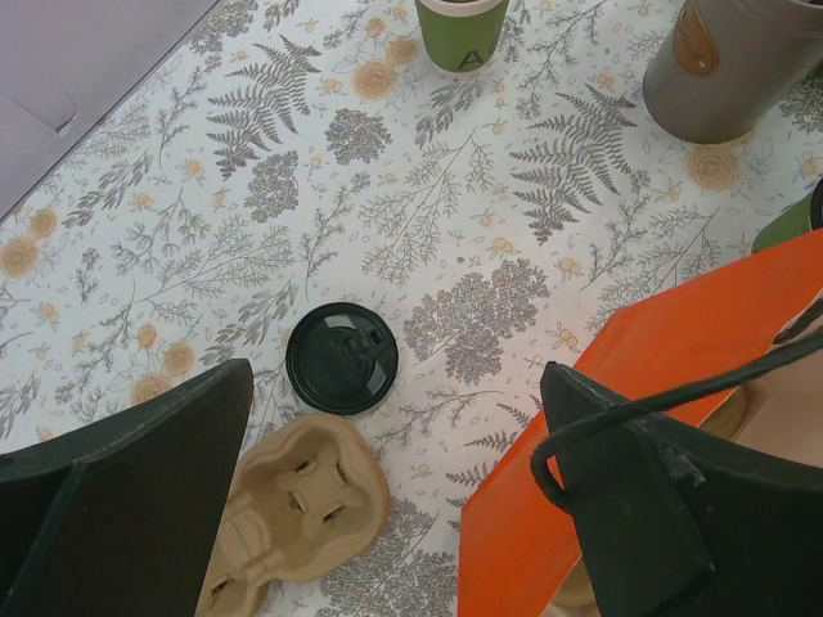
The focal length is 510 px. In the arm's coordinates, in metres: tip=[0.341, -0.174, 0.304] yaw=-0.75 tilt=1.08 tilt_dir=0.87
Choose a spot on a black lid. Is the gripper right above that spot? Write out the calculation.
Black lid: pixel (341, 352)
Going straight down, the gripper lands at: (430, 402)
Offset right in the picture ≈ -0.074 m
Offset up in the picture ≈ 0.041 m
Picture right, in the arm's axes = (cos(yaw), sin(yaw)) = (cos(-0.75), sin(-0.75)) = (0.732, -0.682)
Picture up, in the arm's axes = (-sin(yaw), cos(yaw)) = (0.682, 0.732)
Move = offset right × picture right + offset up × picture up = -0.074 × (0.732, -0.682) + 0.041 × (0.682, 0.732) = (-0.026, 0.080) m
Target = tip + move = (0.341, -0.174) + (-0.026, 0.080) = (0.315, -0.094) m
Length of the move = √((-0.026)² + 0.080²) = 0.084 m
Lined up (within 0.02 m)? 0.084 ≥ 0.02, so no
